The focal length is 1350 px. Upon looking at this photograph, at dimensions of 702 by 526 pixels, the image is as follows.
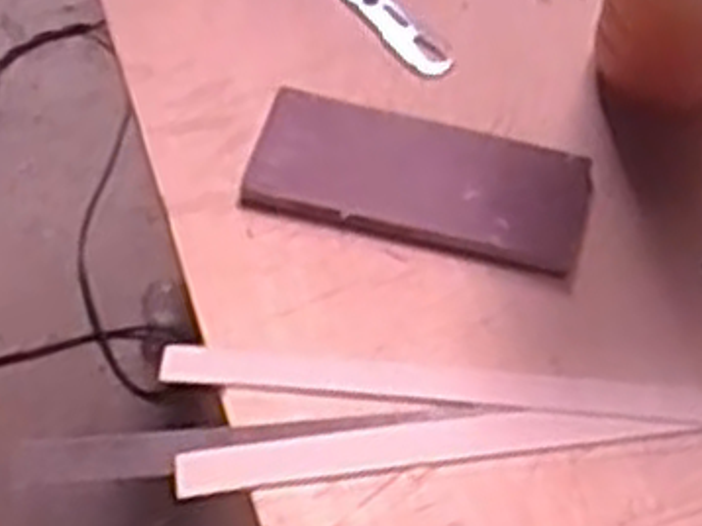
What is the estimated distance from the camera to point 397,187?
73.7cm

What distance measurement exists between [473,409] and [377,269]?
0.09m

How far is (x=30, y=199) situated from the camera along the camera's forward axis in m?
1.73

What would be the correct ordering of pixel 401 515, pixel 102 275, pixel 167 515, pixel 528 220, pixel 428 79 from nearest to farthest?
pixel 401 515
pixel 528 220
pixel 428 79
pixel 167 515
pixel 102 275

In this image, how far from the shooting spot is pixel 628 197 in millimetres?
746

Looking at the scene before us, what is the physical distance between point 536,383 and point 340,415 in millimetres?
100

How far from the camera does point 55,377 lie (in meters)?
1.61

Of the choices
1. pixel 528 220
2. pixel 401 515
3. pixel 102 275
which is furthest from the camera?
pixel 102 275

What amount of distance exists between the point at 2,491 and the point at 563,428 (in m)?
0.99

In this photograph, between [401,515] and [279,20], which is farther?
[279,20]

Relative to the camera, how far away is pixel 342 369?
26.82 inches

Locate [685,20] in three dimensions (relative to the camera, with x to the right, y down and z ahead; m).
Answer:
(0.184, -0.133, 0.726)

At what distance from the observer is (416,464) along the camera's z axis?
2.155 ft

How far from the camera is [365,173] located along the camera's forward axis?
74.1 cm

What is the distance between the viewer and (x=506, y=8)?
2.733ft

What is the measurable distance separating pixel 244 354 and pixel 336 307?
0.06m

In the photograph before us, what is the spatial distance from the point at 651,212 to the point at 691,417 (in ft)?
0.41

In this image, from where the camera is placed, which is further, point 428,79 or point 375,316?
point 428,79

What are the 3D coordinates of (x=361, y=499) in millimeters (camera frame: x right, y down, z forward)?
(5, 112, 647)

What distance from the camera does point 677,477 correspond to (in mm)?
654

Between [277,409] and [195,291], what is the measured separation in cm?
8.2

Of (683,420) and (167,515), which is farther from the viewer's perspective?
(167,515)

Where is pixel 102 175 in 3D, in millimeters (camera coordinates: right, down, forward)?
(-318, -113, 1748)
